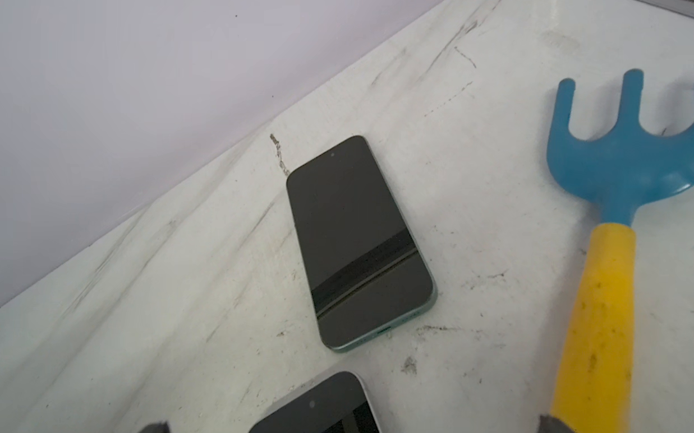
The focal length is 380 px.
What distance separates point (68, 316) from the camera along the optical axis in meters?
0.336

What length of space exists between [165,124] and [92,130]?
0.210ft

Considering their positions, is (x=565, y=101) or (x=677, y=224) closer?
(x=677, y=224)

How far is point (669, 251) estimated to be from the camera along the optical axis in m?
0.173

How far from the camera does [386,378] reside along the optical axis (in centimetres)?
19.4

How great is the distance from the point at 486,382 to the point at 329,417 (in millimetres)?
77

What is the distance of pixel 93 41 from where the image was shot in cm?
32.1

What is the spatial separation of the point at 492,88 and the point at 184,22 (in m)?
0.266

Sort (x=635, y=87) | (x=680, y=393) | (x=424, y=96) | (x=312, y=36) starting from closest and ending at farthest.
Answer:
(x=680, y=393)
(x=635, y=87)
(x=424, y=96)
(x=312, y=36)

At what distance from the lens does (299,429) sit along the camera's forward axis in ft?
0.615

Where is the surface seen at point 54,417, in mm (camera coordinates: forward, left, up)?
(274, 214, -138)

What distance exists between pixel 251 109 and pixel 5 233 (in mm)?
278

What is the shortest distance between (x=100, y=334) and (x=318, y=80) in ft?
0.987

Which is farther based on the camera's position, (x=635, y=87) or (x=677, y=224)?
(x=635, y=87)

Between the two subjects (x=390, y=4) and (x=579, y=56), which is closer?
(x=579, y=56)

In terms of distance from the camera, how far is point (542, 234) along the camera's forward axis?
20.2 cm

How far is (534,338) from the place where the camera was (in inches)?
6.92

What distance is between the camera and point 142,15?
323mm

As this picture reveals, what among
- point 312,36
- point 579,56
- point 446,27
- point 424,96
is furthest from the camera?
point 312,36

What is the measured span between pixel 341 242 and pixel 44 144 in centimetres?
30.7

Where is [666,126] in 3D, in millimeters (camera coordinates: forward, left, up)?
(207, -174, 46)

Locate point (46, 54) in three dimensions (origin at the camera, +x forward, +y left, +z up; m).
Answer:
(0.315, 0.249, 0.125)

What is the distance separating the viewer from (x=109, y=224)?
42.0cm
